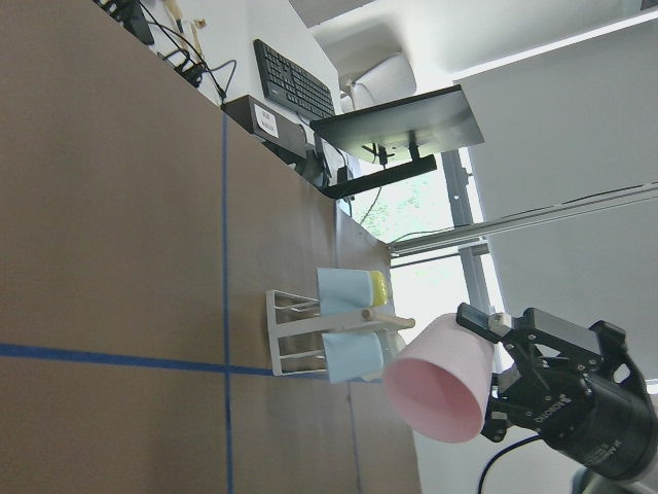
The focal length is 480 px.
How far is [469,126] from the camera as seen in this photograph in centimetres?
114.5

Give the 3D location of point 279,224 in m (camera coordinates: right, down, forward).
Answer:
(-0.091, -0.045, 0.860)

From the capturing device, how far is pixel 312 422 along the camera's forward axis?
81.5 centimetres

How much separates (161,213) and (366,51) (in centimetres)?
214.3

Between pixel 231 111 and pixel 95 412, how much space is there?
2.139 feet

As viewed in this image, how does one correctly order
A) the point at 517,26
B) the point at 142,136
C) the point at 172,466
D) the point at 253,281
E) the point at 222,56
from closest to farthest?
1. the point at 172,466
2. the point at 142,136
3. the point at 253,281
4. the point at 222,56
5. the point at 517,26

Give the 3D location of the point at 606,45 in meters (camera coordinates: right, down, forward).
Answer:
(1.381, -1.018, 2.374)

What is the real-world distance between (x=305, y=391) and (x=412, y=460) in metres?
0.56

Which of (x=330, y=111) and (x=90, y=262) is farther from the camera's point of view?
(x=330, y=111)

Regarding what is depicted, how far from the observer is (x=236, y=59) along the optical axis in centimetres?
106.0

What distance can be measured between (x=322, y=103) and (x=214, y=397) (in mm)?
1059

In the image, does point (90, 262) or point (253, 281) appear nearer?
point (90, 262)

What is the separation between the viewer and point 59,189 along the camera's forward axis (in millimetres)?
466

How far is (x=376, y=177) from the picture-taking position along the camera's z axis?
121.8cm

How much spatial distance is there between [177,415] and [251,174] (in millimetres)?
412

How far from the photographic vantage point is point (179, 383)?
1.828 ft

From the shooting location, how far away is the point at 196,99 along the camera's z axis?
27.81 inches

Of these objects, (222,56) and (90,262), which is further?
(222,56)

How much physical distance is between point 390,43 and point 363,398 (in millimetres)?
1958

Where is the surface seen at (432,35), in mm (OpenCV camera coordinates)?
(514, -1071, 2388)

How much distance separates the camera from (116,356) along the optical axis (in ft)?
1.60

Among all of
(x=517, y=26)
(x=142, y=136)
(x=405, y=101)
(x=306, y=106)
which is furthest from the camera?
(x=517, y=26)

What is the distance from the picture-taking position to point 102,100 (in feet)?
1.77
